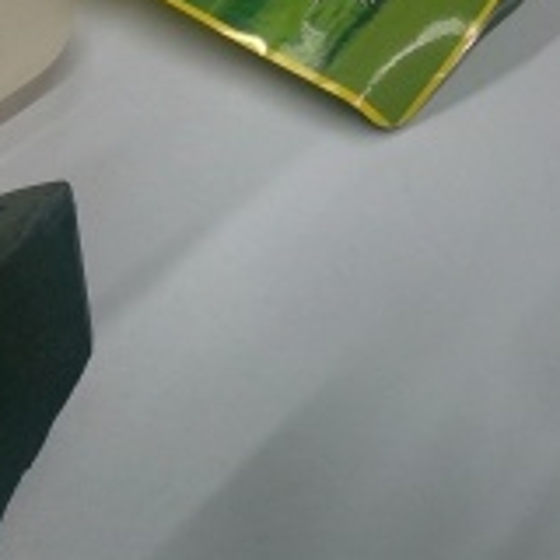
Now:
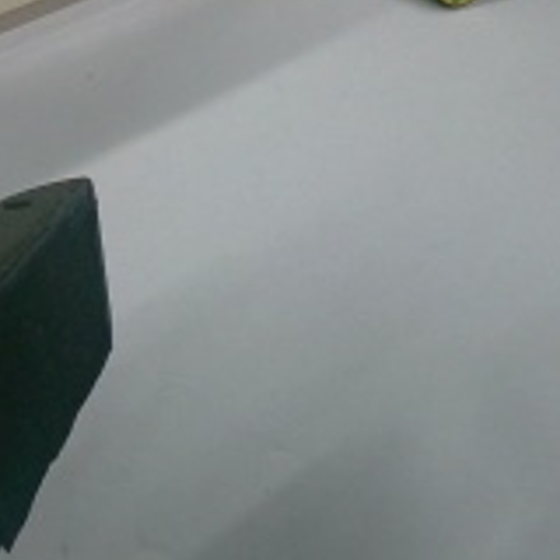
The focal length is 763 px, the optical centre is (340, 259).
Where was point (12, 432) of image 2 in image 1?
on the gripper
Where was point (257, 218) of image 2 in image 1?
[168, 541]
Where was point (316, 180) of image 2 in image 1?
[244, 455]
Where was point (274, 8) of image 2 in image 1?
[160, 166]
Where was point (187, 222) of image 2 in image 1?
out of view
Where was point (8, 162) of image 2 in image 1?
out of view
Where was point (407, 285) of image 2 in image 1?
out of view
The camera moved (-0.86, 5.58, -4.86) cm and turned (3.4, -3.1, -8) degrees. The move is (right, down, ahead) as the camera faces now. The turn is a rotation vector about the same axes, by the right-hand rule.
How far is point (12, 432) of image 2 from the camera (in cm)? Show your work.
Same point in image 1: it moves with the camera, so can't triangulate
Depth ≈ 7.8 cm
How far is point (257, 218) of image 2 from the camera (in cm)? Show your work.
Same point in image 1: (168, 541)
Lens distortion: small
Corrected for the turn = (168, 541) rotated by (-3.4, 3.1, 8) degrees = (166, 565)
Parallax in y = 565 - 218 = 347 px
Pixels from centre = 565 - 259 = 306 px
Depth = (focal length · move down - pixels from centre · move ahead) / parallax = (763 · 5.58 - 306 · (-4.86)) / 347 = (4257.54 - (-1487.16)) / 347 = 5744.7 / 347 = 16.6 cm
